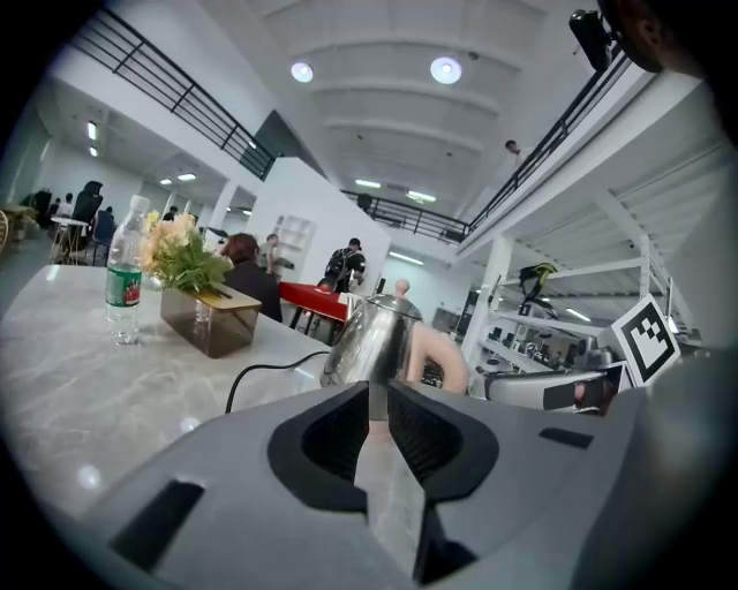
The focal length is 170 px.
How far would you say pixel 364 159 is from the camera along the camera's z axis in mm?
4647

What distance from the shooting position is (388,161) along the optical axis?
446.1 centimetres

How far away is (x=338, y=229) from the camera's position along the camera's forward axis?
3531 millimetres

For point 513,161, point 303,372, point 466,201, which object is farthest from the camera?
point 466,201

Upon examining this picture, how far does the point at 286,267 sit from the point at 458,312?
15.885 ft

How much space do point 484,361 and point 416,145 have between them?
519.4 cm

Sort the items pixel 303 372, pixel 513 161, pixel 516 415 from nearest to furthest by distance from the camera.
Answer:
1. pixel 516 415
2. pixel 303 372
3. pixel 513 161

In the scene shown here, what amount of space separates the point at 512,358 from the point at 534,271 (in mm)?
956

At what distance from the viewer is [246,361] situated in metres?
0.275

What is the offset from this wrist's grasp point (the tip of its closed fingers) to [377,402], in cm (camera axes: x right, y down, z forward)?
(-0.3, 8.9, 9.8)

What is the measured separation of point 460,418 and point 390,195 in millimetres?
6210

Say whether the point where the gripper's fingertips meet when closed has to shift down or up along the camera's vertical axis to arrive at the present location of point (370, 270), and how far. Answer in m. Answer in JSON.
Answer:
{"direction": "up", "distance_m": 0.550}

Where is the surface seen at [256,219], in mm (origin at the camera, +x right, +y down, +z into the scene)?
(-2884, -1860, 3625)

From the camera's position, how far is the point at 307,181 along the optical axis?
3.610 m

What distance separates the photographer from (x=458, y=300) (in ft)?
16.551

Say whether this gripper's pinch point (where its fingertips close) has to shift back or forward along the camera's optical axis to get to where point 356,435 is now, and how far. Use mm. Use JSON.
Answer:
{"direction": "back", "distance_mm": 26}

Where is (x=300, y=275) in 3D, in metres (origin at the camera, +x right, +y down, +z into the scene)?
(-1.541, -0.398, 3.486)

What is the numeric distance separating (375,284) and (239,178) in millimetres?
4240

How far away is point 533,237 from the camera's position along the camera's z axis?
208.3 cm

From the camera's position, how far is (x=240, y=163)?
297.7 cm

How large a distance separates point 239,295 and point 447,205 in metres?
6.004

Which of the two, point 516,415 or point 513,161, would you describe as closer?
point 516,415

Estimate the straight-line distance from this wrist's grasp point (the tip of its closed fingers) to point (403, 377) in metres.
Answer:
0.125

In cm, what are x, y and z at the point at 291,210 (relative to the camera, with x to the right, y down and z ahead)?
(-190.8, -195.8, 357.7)

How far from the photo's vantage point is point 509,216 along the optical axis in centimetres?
203.9

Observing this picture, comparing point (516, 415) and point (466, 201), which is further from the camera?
point (466, 201)

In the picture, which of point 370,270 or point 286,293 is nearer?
point 286,293
